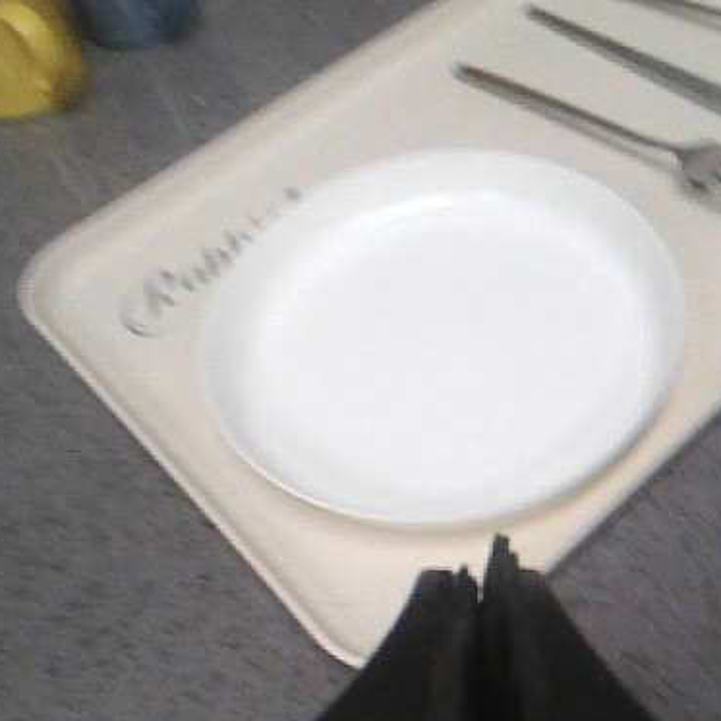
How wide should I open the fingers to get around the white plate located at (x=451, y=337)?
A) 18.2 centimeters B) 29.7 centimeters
A
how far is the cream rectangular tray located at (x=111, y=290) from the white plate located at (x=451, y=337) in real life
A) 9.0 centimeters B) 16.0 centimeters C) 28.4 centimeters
B
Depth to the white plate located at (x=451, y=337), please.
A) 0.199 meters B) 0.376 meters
B
